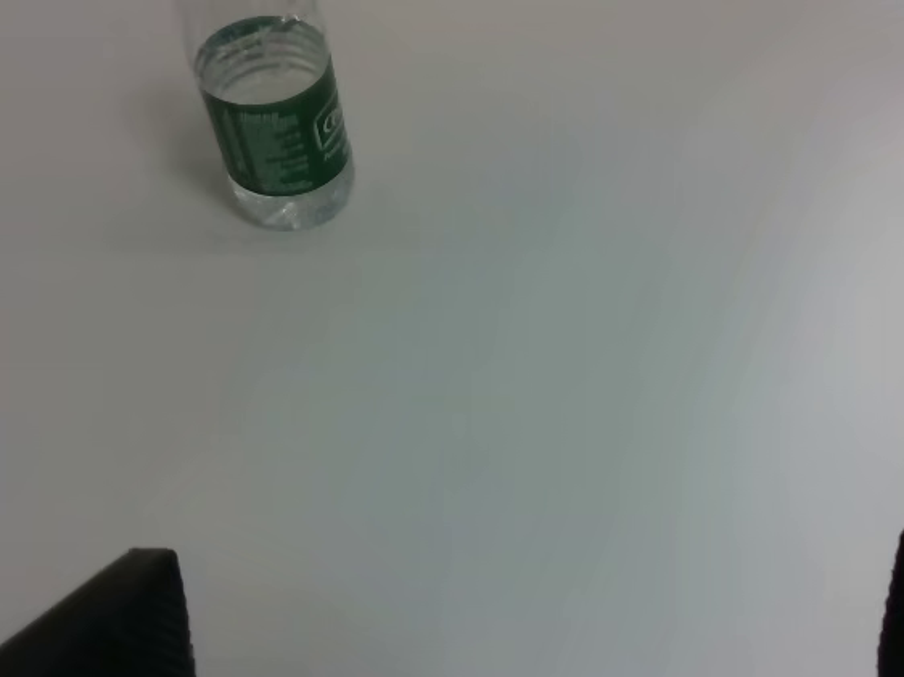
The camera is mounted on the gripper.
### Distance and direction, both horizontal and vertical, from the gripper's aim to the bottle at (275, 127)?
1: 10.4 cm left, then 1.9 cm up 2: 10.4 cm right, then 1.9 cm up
1

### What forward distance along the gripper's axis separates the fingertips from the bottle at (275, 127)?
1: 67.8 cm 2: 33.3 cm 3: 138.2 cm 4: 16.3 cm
2

